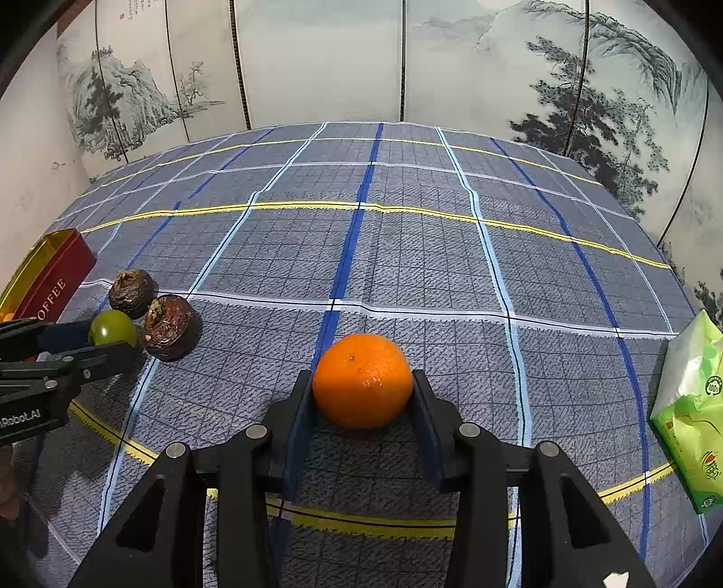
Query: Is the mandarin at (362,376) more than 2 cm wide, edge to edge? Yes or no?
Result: Yes
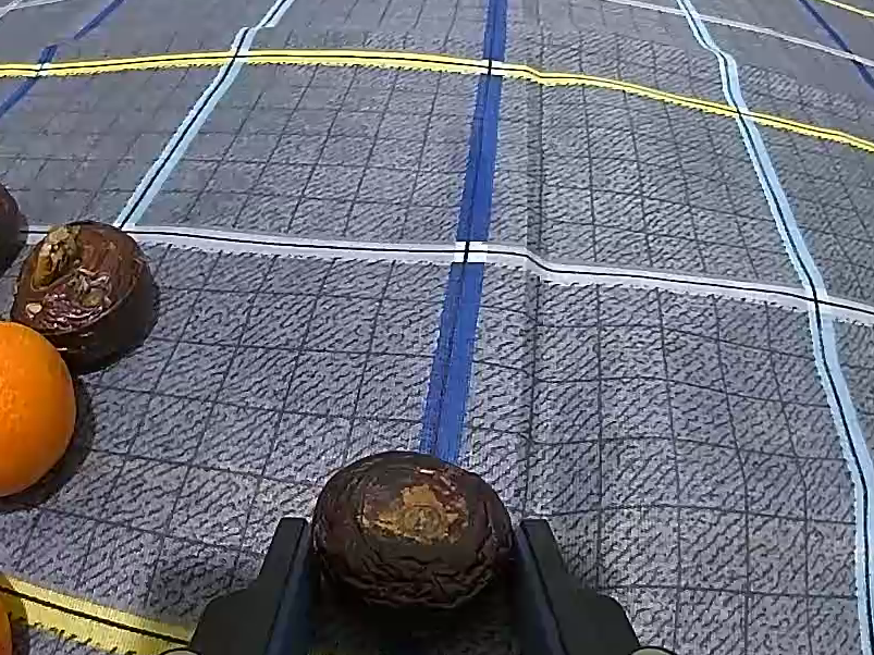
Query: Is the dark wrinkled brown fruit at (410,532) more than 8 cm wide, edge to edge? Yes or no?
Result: No
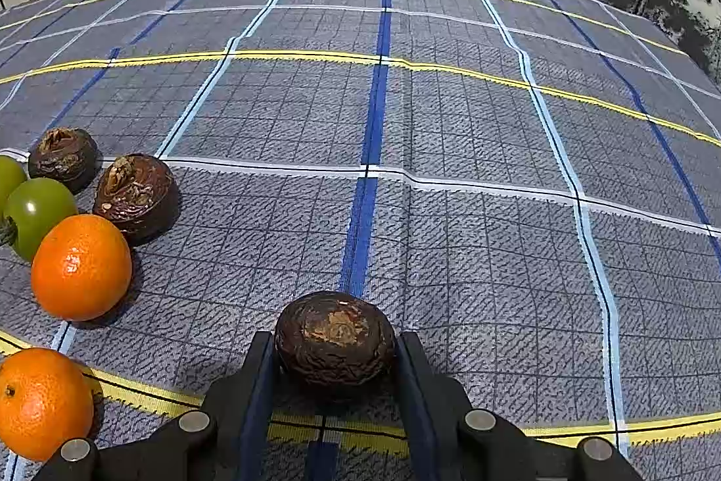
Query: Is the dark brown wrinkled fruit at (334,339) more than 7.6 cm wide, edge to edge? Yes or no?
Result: No
